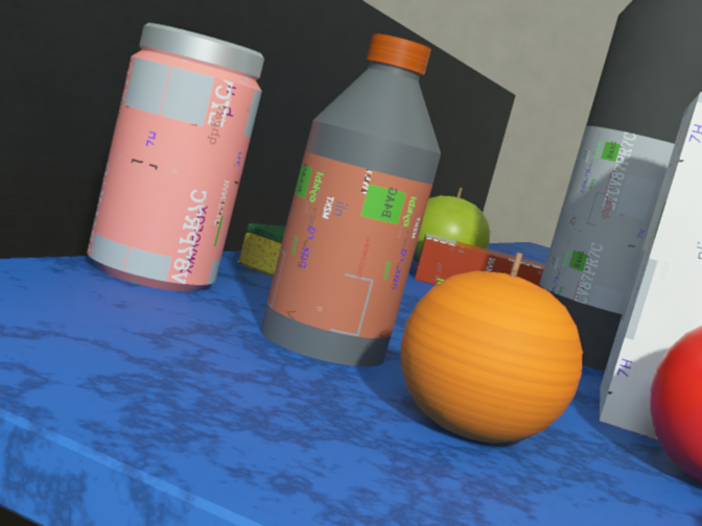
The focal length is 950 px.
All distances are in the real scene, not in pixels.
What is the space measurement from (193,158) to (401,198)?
0.407 feet

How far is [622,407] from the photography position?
48.1 centimetres

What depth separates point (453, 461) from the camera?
1.179ft

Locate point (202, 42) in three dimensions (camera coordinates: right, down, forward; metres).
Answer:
(-0.079, -0.117, 0.502)

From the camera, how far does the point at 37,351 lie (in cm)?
36.0

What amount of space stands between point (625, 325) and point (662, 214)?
0.225ft

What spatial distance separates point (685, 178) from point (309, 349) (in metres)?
0.202

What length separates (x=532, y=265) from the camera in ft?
2.707

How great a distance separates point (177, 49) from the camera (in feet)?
1.650

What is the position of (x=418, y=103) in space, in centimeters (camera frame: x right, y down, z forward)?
(3.3, -7.8, 46.4)

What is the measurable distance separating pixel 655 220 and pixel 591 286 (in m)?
0.120

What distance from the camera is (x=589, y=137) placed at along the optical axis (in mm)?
642

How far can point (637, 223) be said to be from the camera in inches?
24.29

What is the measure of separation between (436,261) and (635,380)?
1.189ft

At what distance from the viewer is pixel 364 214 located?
45.2cm

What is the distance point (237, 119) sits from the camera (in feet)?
1.706

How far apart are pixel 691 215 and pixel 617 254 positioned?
0.156 metres

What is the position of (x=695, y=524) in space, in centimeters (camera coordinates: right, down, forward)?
(13.1, 9.9, 36.1)
